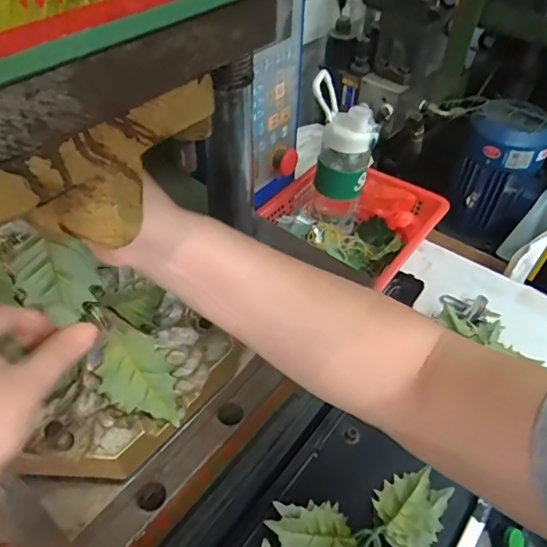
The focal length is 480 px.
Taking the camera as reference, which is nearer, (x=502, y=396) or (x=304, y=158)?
(x=502, y=396)

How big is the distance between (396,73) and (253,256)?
101.6cm

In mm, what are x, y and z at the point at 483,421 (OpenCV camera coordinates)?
(126, 88, 289)

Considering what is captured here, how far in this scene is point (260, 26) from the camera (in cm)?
21.9

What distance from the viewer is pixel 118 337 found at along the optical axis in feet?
1.17

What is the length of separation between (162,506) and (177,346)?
0.377 feet

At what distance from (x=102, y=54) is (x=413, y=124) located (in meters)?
1.15

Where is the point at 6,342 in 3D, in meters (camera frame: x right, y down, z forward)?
(-0.155, 0.040, 0.281)

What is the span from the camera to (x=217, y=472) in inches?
15.71

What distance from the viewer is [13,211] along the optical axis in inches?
6.53

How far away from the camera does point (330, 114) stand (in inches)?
27.23

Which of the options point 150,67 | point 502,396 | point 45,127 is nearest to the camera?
point 45,127

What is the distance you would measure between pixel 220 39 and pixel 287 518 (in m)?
0.42

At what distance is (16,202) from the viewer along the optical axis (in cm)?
16.5

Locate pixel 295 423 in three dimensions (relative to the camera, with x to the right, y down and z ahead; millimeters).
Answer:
(21, 147, 474)

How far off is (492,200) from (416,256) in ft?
1.83

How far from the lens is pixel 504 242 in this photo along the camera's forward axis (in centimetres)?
123.3

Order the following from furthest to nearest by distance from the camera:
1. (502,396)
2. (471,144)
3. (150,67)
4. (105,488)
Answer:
(471,144), (105,488), (502,396), (150,67)

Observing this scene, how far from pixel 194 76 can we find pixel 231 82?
0.23 metres

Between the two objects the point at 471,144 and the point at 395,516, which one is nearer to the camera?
the point at 395,516

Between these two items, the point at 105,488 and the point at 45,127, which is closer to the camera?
the point at 45,127

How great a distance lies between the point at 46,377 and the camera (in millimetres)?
274

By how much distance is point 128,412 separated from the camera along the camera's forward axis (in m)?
0.34
